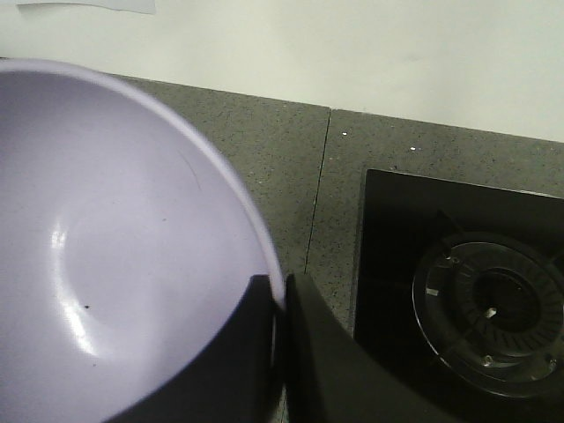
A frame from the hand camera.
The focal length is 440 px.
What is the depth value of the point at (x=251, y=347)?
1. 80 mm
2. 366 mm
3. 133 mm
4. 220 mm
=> 1
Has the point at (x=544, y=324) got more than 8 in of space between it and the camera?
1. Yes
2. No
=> 1
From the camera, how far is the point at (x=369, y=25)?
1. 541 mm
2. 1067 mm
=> 1
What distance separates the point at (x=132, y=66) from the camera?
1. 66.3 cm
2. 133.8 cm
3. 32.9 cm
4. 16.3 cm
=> 1
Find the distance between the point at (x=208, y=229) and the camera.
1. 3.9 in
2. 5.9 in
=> 2
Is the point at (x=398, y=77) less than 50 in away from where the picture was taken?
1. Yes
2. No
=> 1
